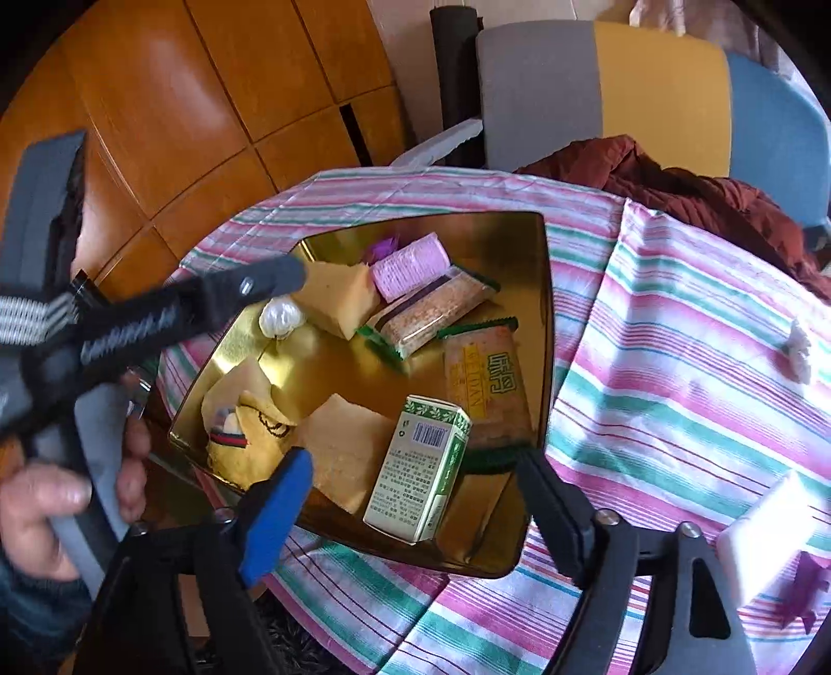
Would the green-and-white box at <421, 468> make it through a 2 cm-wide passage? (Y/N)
N
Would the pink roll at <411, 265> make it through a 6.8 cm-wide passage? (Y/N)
Y
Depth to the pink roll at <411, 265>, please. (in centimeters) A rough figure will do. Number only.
26
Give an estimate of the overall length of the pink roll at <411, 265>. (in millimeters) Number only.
66
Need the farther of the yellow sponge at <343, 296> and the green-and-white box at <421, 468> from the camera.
yellow sponge
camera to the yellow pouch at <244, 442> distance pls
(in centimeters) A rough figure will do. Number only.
18
